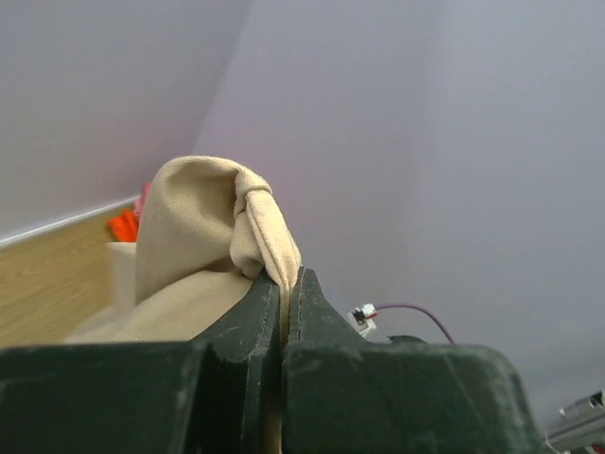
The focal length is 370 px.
camera proximity pixel (125, 59) vs pixel (209, 43) = Pixel (125, 59)
pixel (183, 61) to pixel (209, 43) dist = 2.6 inches
depth order pixel (183, 61) vs pixel (262, 92) - farther = Pixel (262, 92)
pixel (254, 33) distance from viewpoint = 30.6 inches
pixel (96, 25) to pixel (423, 316) straight line = 31.3 inches
depth reading for pixel (423, 316) = 32.2 inches
pixel (96, 25) depth estimate = 20.5 inches
